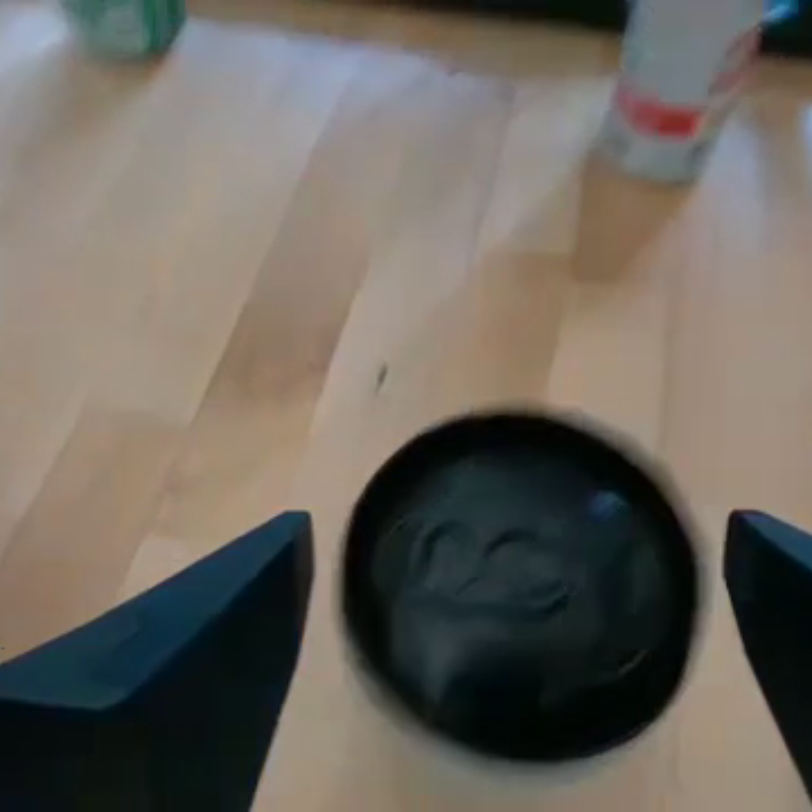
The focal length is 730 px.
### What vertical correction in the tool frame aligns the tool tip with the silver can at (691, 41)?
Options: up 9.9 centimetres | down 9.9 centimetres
up 9.9 centimetres

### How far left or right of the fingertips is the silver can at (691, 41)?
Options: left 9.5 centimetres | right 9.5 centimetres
right 9.5 centimetres

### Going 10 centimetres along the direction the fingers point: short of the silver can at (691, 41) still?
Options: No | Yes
Yes

